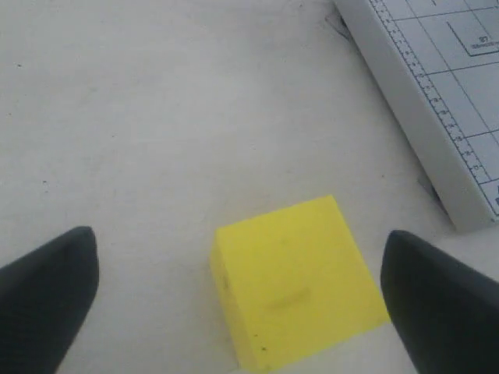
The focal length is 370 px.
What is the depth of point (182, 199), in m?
0.238
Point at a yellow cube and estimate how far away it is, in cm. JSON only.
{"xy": [299, 292], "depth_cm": 16.0}
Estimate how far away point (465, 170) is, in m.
0.227
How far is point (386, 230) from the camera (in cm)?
24.4
